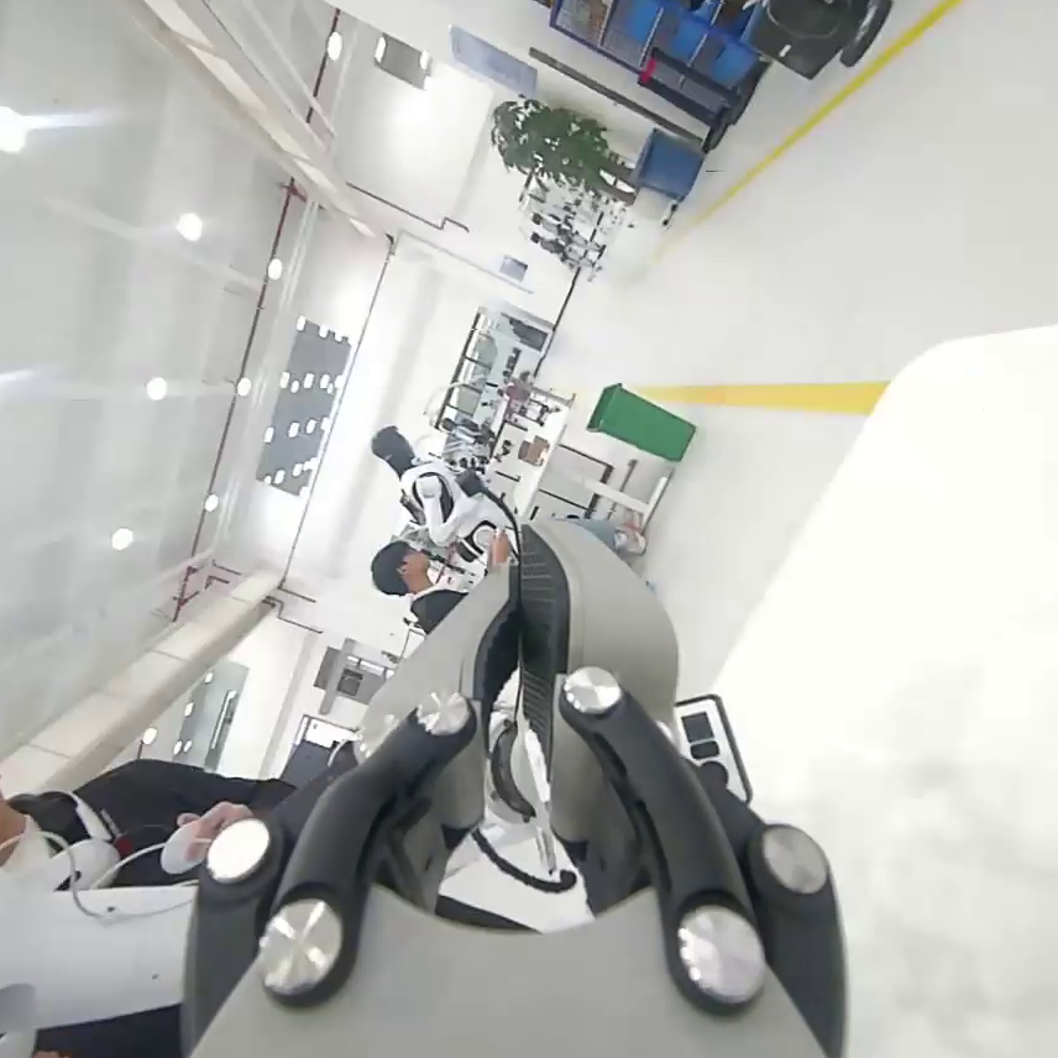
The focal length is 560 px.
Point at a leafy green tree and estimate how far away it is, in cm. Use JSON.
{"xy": [543, 140], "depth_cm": 467.0}
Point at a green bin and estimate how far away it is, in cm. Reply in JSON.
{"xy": [624, 417], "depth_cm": 264.1}
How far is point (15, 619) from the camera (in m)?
4.808
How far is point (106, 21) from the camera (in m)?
4.122
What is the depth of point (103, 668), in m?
5.855
